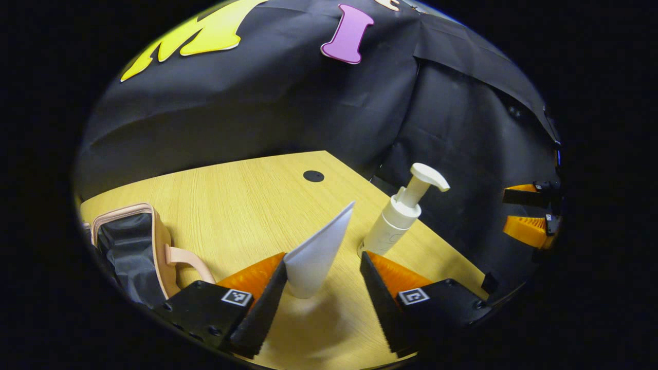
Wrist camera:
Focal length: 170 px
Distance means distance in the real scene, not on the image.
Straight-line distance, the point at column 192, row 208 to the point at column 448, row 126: 91.5 cm.
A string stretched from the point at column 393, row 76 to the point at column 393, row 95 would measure 9.3 cm.
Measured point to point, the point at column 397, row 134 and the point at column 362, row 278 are 66.8 cm apart.
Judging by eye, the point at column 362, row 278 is 20.3 cm from the camera.
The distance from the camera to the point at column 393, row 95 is 51.1 cm.
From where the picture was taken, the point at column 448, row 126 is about 53.1 cm away.
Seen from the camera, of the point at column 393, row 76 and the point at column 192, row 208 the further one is the point at column 393, row 76.
